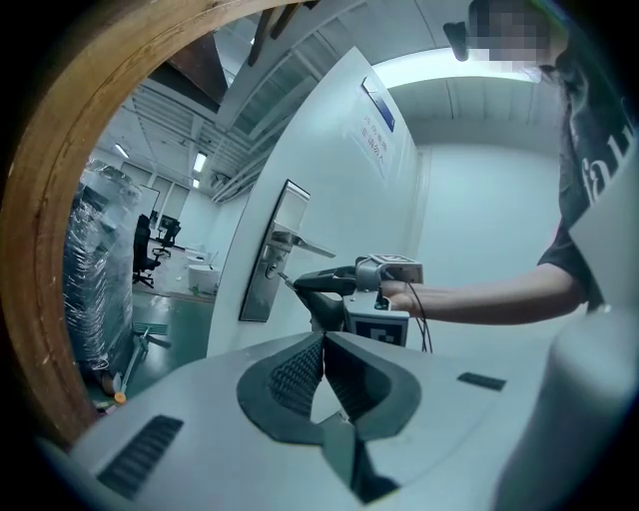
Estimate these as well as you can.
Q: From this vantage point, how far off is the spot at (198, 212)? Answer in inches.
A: around 150 inches
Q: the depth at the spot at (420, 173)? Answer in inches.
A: around 35 inches
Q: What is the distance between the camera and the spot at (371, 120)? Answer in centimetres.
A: around 48 centimetres
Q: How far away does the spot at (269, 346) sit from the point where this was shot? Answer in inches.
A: around 3 inches
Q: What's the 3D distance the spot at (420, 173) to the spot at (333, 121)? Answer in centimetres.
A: around 88 centimetres
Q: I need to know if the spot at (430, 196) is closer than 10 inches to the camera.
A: no
